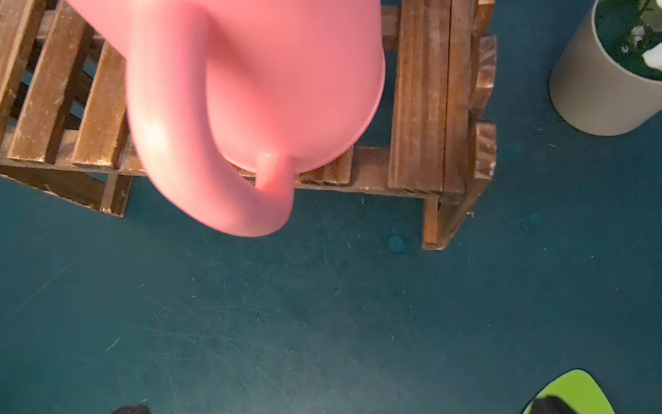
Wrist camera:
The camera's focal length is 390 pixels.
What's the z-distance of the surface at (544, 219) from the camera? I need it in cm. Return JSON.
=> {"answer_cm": 31.4}
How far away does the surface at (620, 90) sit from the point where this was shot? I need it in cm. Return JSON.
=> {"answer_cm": 27.5}
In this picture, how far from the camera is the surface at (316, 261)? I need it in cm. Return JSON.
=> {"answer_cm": 32.7}
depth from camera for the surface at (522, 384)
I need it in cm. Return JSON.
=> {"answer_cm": 28.5}
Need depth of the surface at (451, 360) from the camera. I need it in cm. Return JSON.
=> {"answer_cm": 29.5}
